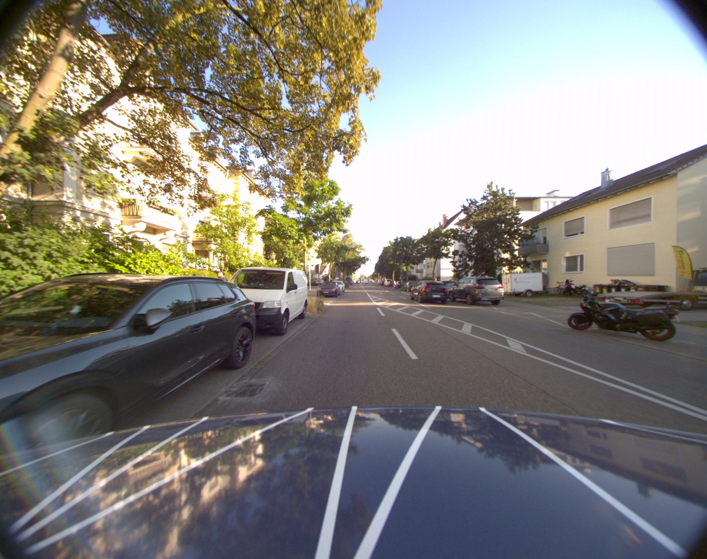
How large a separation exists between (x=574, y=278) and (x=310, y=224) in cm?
2340

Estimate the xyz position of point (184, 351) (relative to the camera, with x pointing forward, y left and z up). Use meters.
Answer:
(2.96, 2.03, -0.83)

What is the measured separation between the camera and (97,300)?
8.46 feet

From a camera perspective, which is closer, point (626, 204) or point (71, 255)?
point (71, 255)

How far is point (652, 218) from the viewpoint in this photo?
51.6 feet

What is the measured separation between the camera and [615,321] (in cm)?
701

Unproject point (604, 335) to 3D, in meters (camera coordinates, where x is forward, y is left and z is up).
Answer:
(7.69, -7.74, -1.63)

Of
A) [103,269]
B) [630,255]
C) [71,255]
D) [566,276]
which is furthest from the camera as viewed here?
[566,276]

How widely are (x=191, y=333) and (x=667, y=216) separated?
2443 cm

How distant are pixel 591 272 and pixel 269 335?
25.1m

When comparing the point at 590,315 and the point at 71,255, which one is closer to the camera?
the point at 71,255

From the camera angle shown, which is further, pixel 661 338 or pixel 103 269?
pixel 103 269

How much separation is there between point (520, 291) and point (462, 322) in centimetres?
1392

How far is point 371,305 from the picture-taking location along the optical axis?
637 inches

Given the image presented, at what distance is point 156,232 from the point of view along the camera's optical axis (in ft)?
50.9

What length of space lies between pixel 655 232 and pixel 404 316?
58.6ft

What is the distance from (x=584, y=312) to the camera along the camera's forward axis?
7567 mm

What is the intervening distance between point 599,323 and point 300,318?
9544 millimetres

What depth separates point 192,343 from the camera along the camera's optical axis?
308 centimetres

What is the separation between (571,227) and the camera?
21878 mm

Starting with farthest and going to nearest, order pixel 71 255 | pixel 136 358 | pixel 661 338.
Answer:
pixel 661 338 → pixel 71 255 → pixel 136 358

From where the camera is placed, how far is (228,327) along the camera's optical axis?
3.85 m

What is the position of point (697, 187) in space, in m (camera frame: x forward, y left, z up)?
(14.49, -19.99, 5.49)
